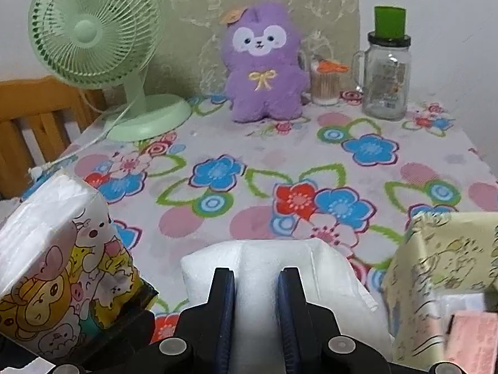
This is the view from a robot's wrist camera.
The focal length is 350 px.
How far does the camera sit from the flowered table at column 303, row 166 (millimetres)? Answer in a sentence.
Along the camera's viewing axis, the flowered table at column 303, row 166 is 457 millimetres out.

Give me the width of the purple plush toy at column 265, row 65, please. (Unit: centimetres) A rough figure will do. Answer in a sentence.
The estimated width of the purple plush toy at column 265, row 65 is 13 centimetres.

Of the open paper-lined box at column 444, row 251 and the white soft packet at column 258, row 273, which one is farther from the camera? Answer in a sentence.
Comparing the white soft packet at column 258, row 273 with the open paper-lined box at column 444, row 251, the object at greater depth is the open paper-lined box.

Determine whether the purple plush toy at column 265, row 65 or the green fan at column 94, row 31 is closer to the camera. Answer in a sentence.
Of the green fan at column 94, row 31 and the purple plush toy at column 265, row 65, the one nearer the lens is the green fan.

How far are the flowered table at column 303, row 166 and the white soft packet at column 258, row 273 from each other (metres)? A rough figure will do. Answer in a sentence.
The white soft packet at column 258, row 273 lies at a distance from the flowered table at column 303, row 166 of about 0.34 metres.

